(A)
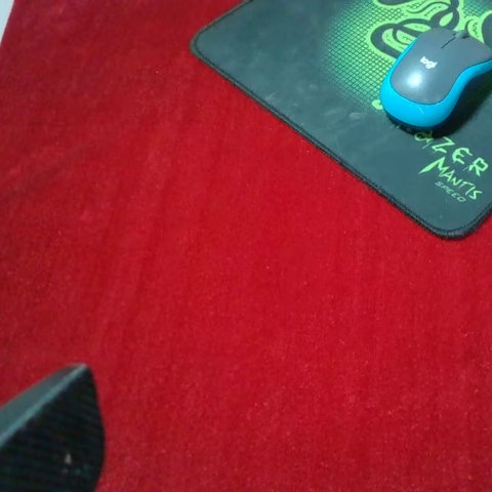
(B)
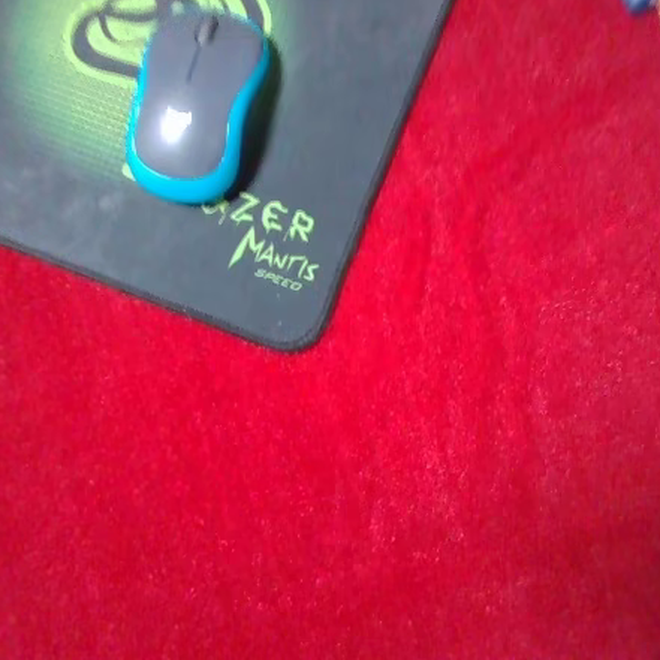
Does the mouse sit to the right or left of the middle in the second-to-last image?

right

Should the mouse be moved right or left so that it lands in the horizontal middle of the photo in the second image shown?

right

